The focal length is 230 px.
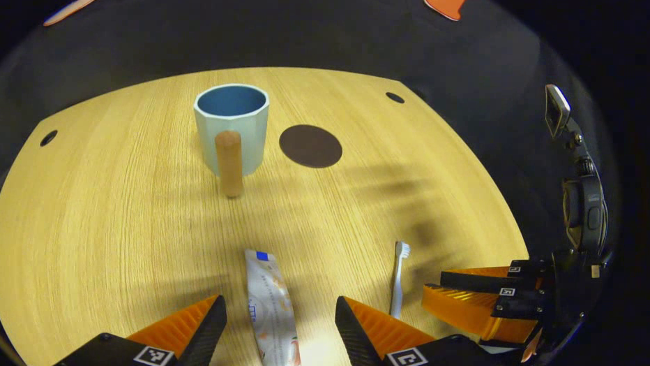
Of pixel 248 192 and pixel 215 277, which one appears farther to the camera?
pixel 248 192

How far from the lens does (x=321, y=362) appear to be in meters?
0.145

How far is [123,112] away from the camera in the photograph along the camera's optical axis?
10.89 inches

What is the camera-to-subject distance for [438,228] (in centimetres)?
29.0

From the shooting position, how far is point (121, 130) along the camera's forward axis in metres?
0.247

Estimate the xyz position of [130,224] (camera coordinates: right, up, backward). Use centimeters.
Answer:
(-20.6, -4.5, -16.7)

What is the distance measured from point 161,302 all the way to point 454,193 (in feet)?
1.480

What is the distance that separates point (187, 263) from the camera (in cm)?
16.7

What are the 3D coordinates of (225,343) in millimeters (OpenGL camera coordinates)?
(-79, -158, -132)

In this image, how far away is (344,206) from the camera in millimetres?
263

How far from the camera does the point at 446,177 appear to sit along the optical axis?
0.374 meters

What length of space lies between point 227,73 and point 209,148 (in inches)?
13.13

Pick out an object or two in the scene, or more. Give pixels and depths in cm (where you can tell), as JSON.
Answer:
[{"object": "white toothbrush", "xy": [399, 278], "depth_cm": 21.8}, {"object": "wooden handle", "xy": [229, 163], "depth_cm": 17.2}, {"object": "dark round coaster", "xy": [310, 146], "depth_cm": 31.1}, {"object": "toothpaste tube", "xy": [271, 320], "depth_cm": 14.8}, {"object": "wooden desktop", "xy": [111, 232], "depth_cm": 15.2}, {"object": "pale blue cup", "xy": [231, 128]}]

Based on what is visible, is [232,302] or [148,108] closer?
[232,302]

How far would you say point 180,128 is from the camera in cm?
27.4

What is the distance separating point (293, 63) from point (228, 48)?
0.164 metres

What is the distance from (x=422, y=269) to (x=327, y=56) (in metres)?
0.540

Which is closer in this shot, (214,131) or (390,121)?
(214,131)
